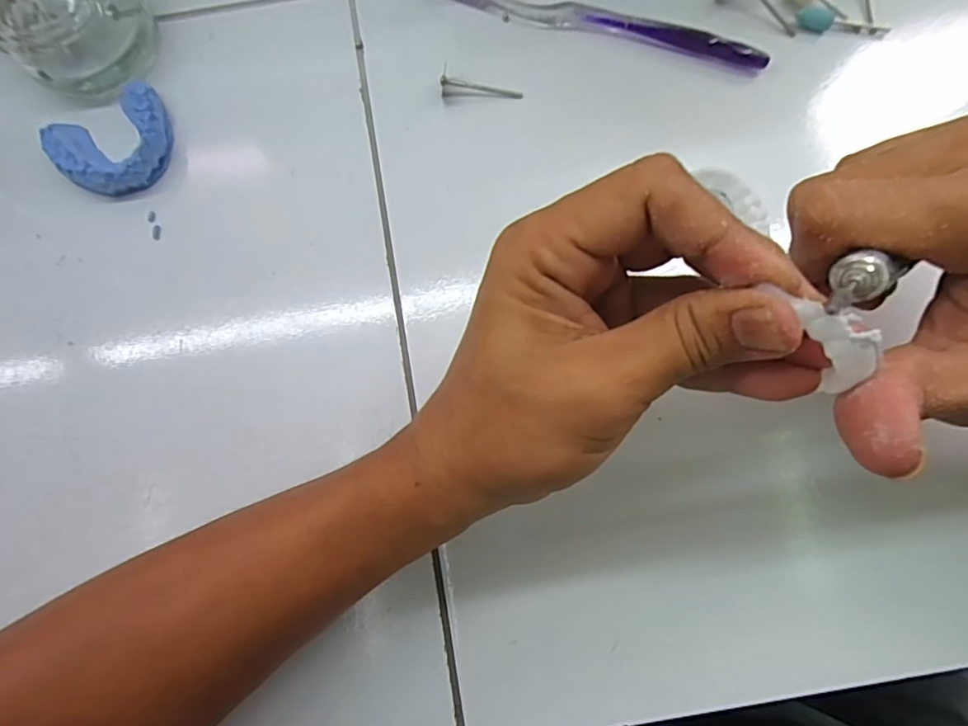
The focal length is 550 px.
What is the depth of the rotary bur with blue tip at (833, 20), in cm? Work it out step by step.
Edges: (795, 23), (888, 27)
Actual size ~ 5.0 cm
Apparent size = sqrt((888 - 795)**2 + (27 - 23)**2) = 93 px
Distance from the camera = focal length * actual size / apparent size = 550 * 5.0 / 93 = 29.6 cm
